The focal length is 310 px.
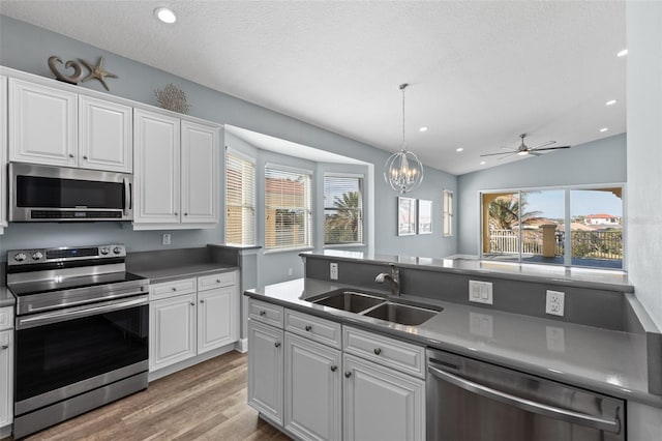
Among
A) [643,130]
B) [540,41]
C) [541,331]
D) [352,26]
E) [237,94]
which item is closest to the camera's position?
[643,130]

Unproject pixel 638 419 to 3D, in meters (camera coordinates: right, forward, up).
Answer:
(0.88, 0.90, -0.57)

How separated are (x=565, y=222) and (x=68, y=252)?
977 centimetres

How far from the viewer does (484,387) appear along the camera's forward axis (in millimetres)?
1167

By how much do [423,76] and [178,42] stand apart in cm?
242

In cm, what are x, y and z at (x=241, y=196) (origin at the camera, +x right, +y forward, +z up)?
(-130, 457, 35)

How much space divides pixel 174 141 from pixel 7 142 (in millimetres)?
1121

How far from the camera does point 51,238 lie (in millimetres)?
2508

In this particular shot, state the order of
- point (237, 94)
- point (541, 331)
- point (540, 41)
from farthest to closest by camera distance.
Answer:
point (237, 94), point (540, 41), point (541, 331)

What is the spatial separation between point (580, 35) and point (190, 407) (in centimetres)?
459

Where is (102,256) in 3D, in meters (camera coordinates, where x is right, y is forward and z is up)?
(-1.95, 2.68, -0.30)

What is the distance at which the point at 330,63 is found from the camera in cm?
304

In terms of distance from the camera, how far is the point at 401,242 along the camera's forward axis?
24.2 ft

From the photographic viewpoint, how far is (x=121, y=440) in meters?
1.98

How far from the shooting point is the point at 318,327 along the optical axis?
171 centimetres

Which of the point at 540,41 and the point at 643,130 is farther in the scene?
the point at 540,41

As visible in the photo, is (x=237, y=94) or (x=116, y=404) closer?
(x=116, y=404)

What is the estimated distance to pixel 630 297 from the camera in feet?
4.25

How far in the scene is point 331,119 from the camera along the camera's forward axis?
4715 millimetres

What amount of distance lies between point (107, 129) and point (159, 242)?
1155 mm

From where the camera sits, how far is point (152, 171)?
9.25ft

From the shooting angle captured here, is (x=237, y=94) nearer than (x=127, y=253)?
No

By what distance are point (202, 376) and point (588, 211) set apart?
9139mm
